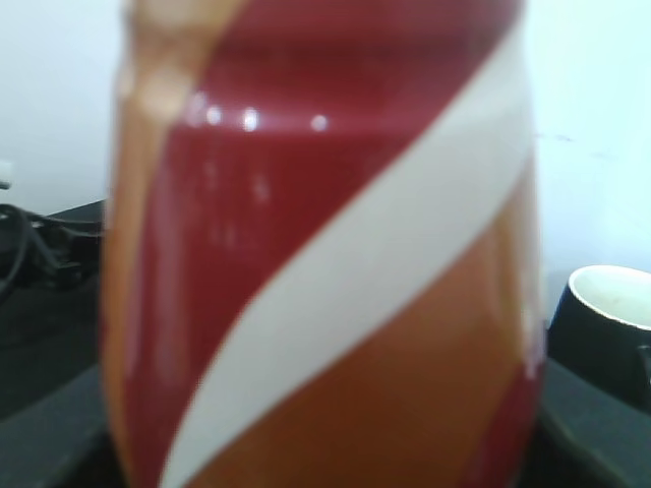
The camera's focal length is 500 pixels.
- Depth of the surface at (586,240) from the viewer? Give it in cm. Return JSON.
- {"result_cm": 47.8}
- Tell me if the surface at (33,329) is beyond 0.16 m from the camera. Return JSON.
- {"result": true}
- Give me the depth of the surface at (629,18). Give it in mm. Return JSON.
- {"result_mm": 410}
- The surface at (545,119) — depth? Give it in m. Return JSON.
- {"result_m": 0.448}
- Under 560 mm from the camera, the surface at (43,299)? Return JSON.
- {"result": true}
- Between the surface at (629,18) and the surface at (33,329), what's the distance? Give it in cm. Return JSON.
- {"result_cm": 54.1}
